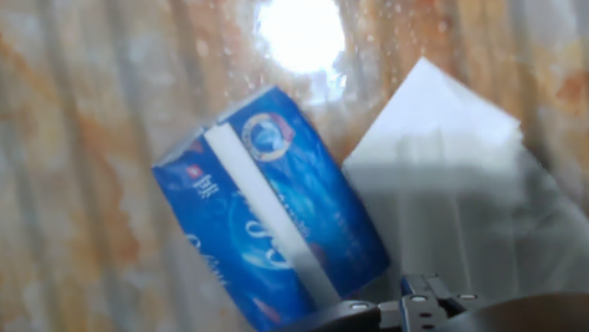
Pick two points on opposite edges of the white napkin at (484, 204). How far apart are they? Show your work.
Actual size ≈ 13.2 cm
Edge pixels: (389, 277), (537, 164)
Apparent size = √((537 − 389)² + (277 − 164)²) = 186 px
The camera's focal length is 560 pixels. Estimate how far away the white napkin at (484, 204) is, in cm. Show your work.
Depth = focal length × actual size / apparent size = 560 × 13.2 / 186 = 39.7 cm
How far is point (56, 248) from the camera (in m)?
0.404
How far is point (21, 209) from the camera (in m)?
0.400
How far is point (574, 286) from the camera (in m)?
0.409
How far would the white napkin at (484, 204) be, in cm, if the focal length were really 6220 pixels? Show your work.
Depth = focal length × actual size / apparent size = 6220 × 13.2 / 186 = 441.4 cm
